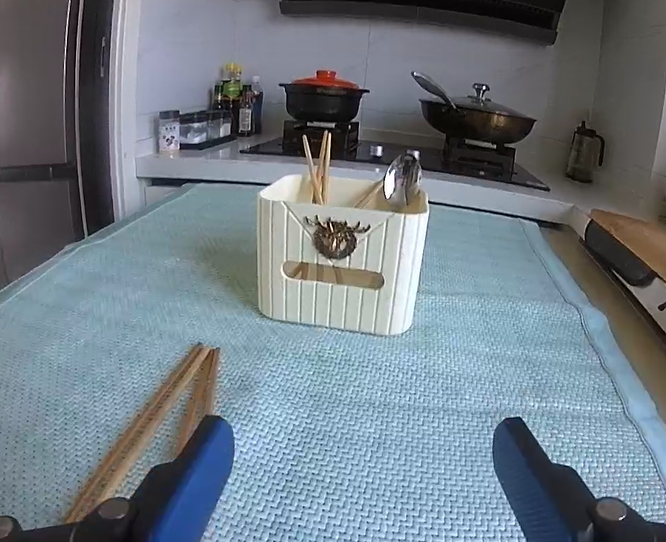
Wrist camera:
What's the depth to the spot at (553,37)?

Around 107.9 cm.

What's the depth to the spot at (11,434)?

Around 24.9 cm.

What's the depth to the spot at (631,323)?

Around 47.1 cm.

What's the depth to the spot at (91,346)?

Around 37.0 cm.

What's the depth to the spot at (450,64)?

Around 126.6 cm.

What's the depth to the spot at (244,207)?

Around 80.0 cm.

